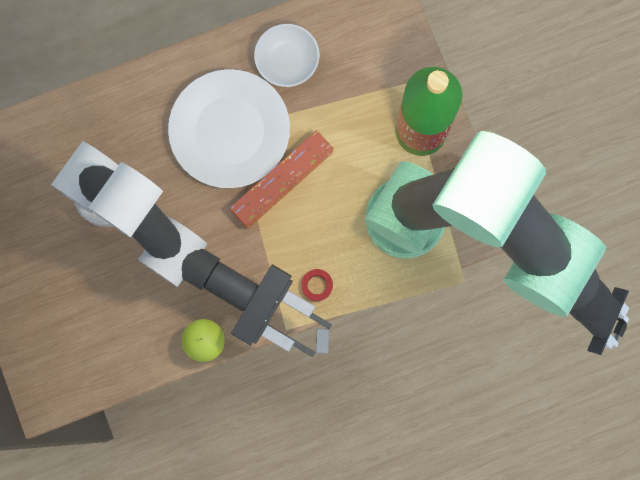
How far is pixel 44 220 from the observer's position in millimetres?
2095

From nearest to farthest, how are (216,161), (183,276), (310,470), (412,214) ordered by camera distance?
1. (412,214)
2. (183,276)
3. (216,161)
4. (310,470)

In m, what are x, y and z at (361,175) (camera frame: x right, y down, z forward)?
(0.070, -0.109, 2.104)

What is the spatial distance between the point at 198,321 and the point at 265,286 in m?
0.144

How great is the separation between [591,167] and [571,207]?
0.109 metres

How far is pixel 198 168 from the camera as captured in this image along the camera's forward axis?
2.092m

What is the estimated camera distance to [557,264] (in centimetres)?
169.0

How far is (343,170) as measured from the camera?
6.908 feet

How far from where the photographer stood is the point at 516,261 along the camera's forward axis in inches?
66.21

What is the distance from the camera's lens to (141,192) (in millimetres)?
1806

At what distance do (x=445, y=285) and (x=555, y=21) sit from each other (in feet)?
3.878

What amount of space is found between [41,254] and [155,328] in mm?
230

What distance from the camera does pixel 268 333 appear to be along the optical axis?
77.26 inches

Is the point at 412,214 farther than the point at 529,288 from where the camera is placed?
Yes

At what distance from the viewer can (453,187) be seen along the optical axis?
155.4cm

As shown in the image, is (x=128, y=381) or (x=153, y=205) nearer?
(x=153, y=205)

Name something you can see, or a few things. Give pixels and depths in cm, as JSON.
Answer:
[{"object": "bottle", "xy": [428, 110], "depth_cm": 185.8}, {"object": "plate", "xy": [229, 128], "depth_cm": 211.3}]

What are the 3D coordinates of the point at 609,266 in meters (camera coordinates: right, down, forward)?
(0.682, 0.062, 2.936)
